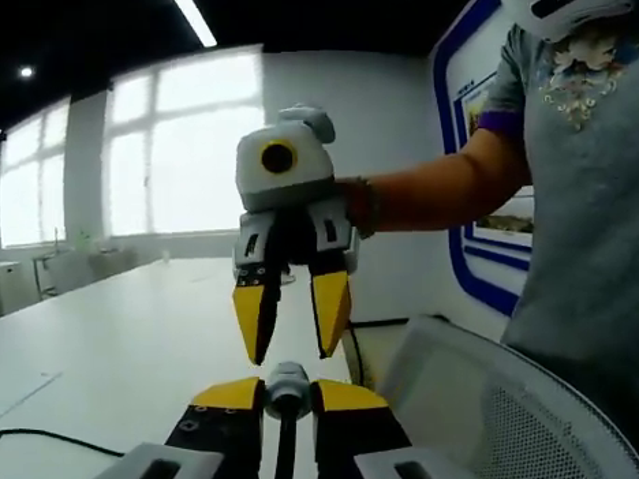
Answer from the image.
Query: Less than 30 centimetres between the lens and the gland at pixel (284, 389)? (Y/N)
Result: Y
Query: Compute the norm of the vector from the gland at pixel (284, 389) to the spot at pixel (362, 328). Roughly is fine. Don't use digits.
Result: Two hundred sixty-eight centimetres
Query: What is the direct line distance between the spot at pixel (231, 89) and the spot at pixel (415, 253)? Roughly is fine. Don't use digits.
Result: Two hundred thirty-four centimetres
